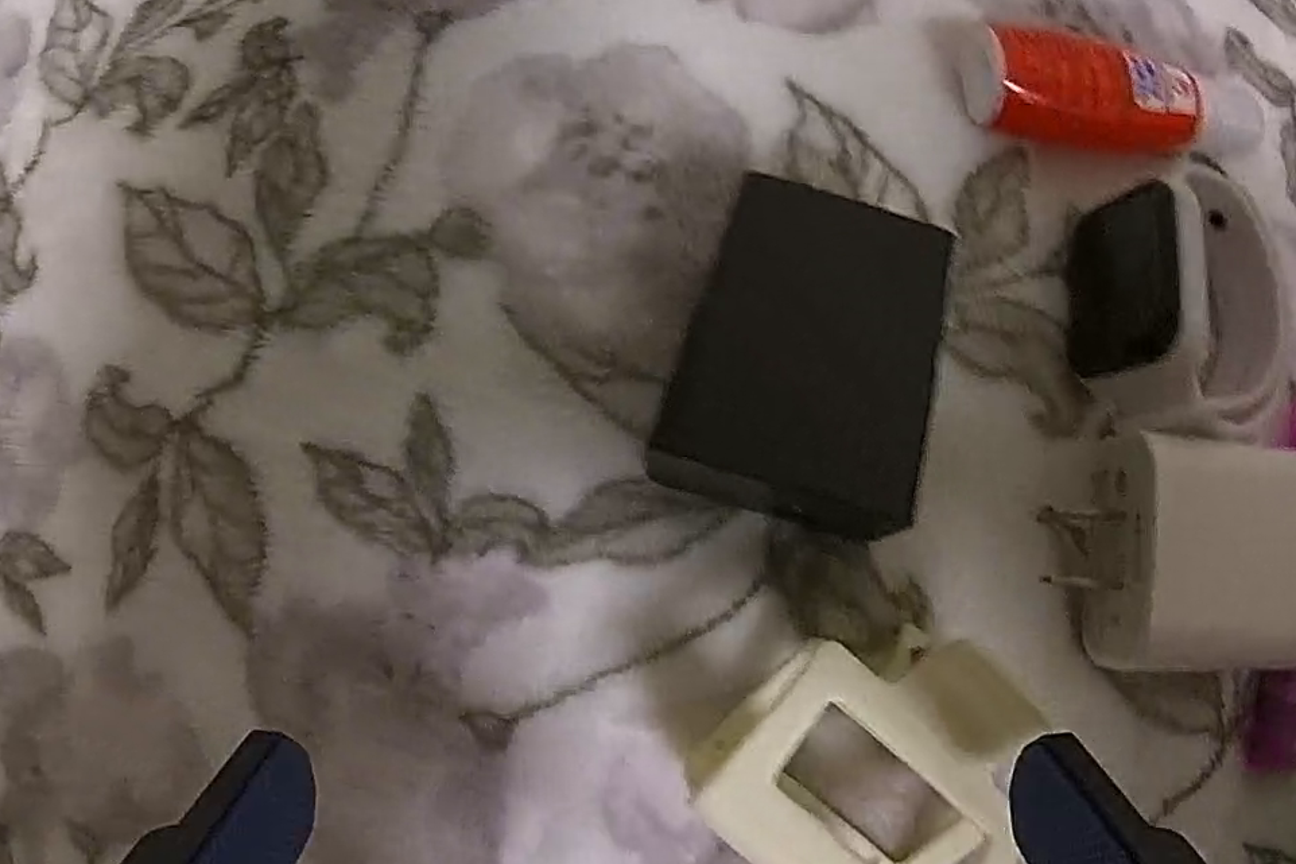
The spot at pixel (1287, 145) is 0 centimetres above the bed.
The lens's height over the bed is 15 centimetres.
